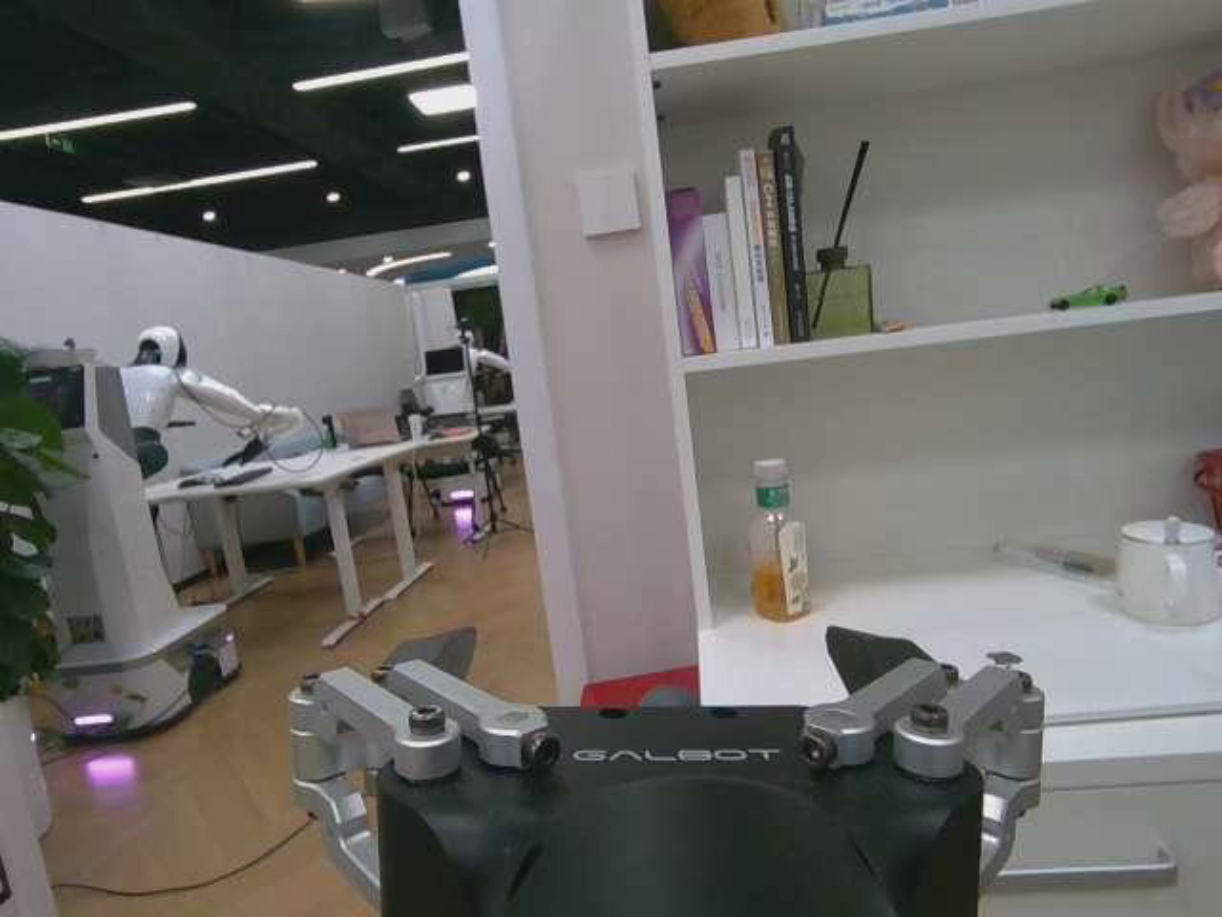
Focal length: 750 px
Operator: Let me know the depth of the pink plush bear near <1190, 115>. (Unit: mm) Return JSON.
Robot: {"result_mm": 954}
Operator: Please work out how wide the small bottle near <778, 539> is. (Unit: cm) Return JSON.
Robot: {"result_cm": 6.6}
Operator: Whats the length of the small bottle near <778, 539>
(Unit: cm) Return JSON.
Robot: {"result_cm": 20.3}
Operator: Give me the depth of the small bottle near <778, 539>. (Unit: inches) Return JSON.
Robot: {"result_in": 36.7}
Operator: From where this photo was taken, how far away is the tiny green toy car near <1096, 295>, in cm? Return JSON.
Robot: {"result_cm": 90.8}
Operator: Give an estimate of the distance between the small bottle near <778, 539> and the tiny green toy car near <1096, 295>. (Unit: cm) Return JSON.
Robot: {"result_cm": 48.9}
